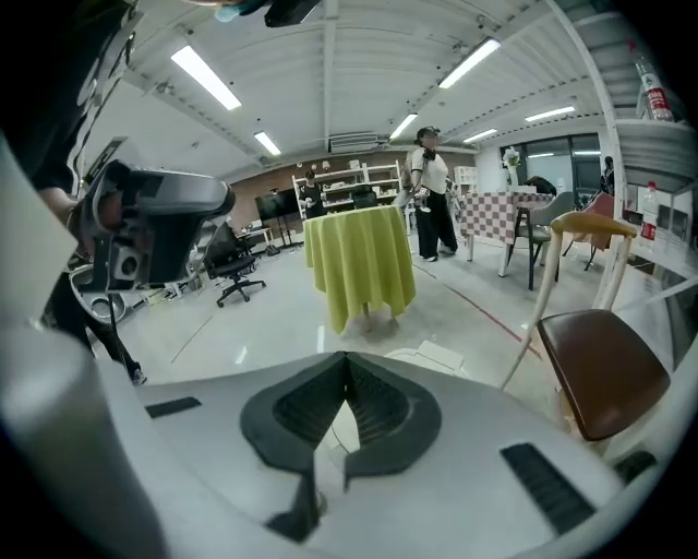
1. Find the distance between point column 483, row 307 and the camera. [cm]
Approx. 92.1 centimetres.
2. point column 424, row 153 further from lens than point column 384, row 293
Yes.
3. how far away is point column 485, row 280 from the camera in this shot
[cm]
Approx. 120.4 centimetres.
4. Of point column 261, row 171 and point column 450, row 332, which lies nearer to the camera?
Point column 450, row 332.
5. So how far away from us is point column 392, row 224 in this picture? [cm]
Approx. 81.1 centimetres.
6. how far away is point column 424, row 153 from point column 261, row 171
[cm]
Approx. 472.3 centimetres.
